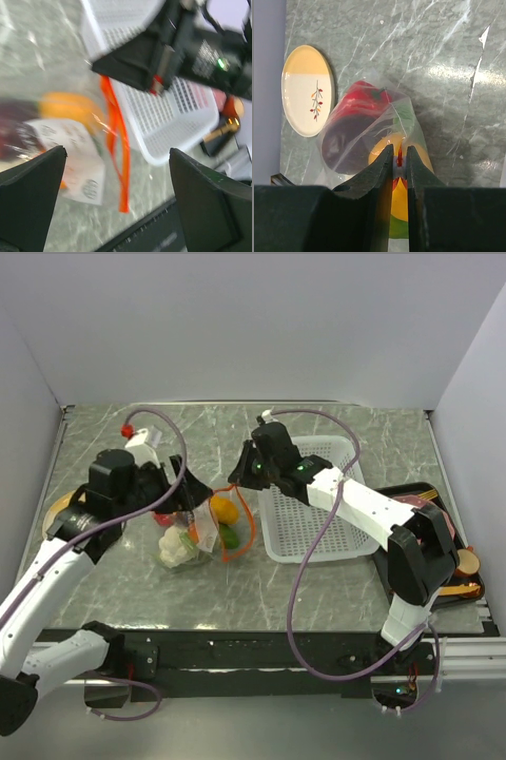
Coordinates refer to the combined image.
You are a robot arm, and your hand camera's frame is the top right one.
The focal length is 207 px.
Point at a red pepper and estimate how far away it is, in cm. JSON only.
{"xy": [359, 102], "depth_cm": 27.9}
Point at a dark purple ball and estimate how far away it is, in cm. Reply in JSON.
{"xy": [342, 144], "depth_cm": 23.7}
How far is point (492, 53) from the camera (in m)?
0.258
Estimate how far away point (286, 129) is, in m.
0.568
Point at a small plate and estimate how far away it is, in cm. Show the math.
Pixel: (308, 88)
Edges: (308, 45), (308, 137)
Size in pixels = 137 − 45 = 92 px
Actual size ≈ 20.9 cm
Depth = focal length × actual size ÷ size in pixels = 207 × 20.9 ÷ 92 = 47.0 cm
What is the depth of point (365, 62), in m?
0.378
